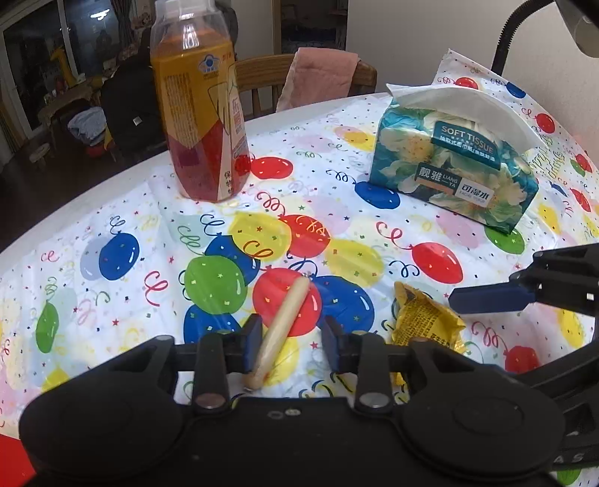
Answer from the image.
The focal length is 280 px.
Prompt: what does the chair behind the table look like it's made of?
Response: The chair looks like it's made of wood.

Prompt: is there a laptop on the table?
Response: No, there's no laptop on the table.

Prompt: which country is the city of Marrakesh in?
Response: Morocco

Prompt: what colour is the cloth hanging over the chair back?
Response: Pink

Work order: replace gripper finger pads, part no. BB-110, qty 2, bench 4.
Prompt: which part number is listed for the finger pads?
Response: BB-110

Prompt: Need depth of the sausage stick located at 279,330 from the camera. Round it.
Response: 6 inches

